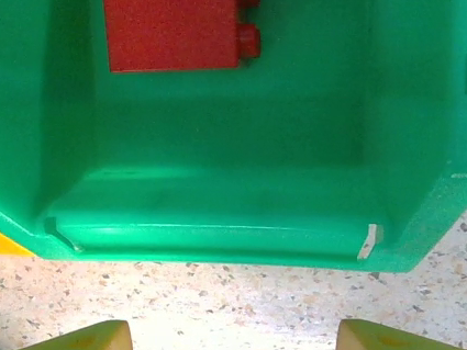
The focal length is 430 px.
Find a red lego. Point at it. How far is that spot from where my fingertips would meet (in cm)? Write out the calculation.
Where the fingertips would meet: at (233, 341), depth ≈ 9.3 cm
Red lego: at (173, 4), depth ≈ 11.9 cm
Ahead = object depth - fingertip depth = 11.9 - 9.3 = 2.6 cm
Right of the fingertips ≈ -1.6 cm
Down from the fingertips ≈ -8.4 cm
Distance = √(ahead² + right² + down²) = √(2.6² + (-1.6)² + (-8.4)²) = 8.9 cm
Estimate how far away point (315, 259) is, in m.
0.129
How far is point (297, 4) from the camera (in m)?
0.143
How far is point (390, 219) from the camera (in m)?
0.110
